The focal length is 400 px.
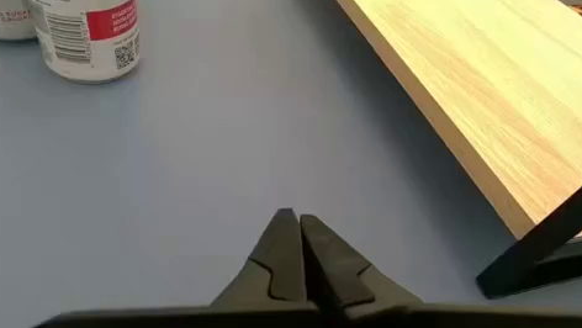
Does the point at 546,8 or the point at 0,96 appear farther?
the point at 546,8

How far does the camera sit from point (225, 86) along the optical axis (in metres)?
0.259

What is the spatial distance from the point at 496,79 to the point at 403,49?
0.176 feet

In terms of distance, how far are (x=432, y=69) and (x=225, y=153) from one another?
4.90 inches

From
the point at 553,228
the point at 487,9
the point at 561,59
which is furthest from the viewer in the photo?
the point at 487,9

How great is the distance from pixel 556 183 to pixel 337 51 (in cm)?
18.4

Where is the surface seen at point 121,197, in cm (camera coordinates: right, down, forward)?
(-8.2, 1.6, 18.7)

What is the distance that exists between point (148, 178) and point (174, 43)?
0.124 m

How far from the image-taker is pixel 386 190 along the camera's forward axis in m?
0.230

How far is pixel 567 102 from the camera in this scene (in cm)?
23.1

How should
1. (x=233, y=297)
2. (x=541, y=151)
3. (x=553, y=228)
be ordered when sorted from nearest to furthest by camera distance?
(x=233, y=297) → (x=553, y=228) → (x=541, y=151)

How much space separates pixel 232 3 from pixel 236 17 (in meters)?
0.023

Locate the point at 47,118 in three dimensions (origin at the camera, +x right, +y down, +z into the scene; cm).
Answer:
(-13.4, -2.5, 20.9)

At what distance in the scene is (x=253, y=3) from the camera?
0.342 metres

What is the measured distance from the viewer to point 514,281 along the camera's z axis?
0.613 ft

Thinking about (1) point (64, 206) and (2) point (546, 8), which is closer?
(1) point (64, 206)

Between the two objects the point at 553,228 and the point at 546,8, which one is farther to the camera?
the point at 546,8

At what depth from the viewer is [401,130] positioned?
0.881 feet

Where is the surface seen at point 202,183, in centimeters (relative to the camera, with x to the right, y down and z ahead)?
(-4.6, 1.0, 20.4)

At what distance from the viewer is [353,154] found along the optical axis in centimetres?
24.3

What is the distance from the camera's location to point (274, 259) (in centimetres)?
7.5

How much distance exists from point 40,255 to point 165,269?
53 millimetres

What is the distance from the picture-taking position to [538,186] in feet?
0.594
